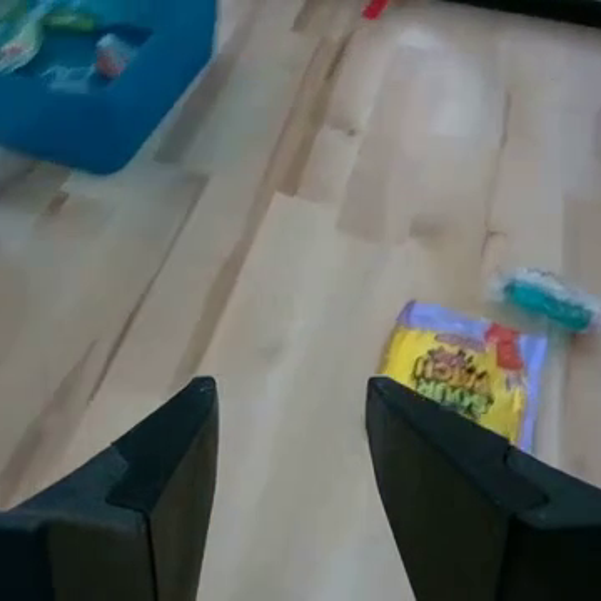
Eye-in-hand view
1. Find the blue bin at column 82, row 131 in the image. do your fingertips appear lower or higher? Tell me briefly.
The fingertips are lower in the image.
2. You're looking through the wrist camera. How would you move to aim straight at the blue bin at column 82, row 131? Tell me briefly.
About 108 mm left and 43 mm up.
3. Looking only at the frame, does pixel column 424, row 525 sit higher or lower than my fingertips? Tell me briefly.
In the frame, pixel column 424, row 525 appears lower than the fingertips.
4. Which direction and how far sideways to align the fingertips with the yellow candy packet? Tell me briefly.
100 mm right, more or less.
